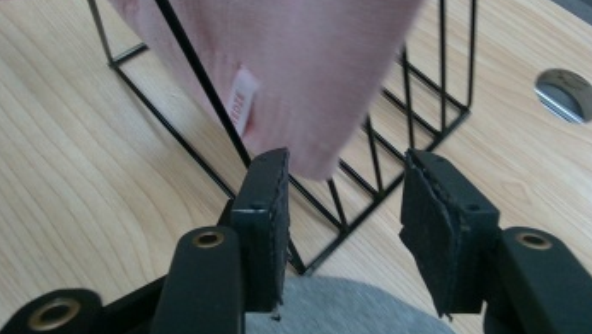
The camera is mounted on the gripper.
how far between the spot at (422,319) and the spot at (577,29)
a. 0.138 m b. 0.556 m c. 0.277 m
c
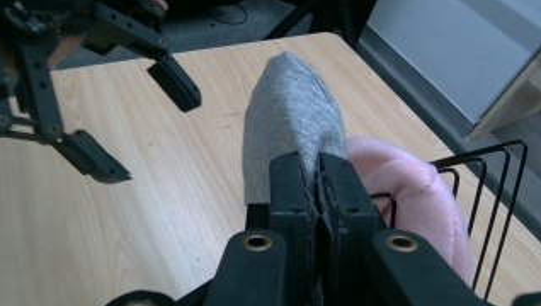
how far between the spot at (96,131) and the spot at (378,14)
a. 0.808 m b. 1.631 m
b
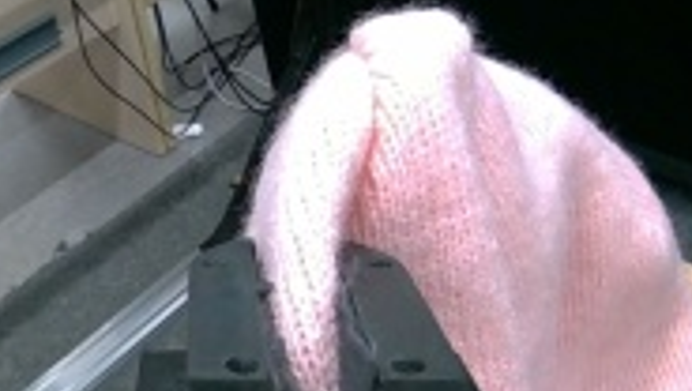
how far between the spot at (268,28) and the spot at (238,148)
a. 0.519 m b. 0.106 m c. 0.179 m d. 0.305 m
d
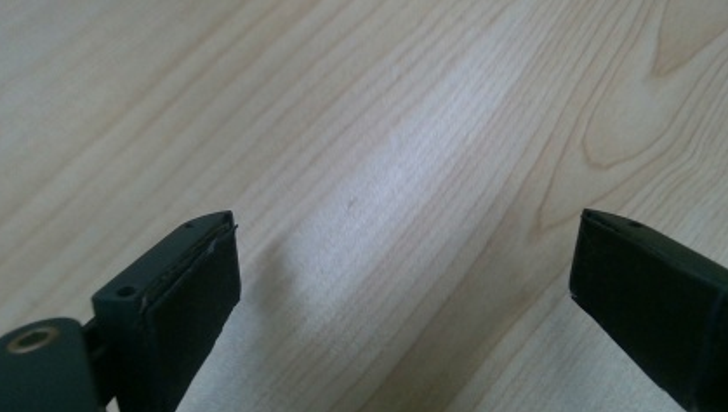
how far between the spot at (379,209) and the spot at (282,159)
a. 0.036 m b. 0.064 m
a
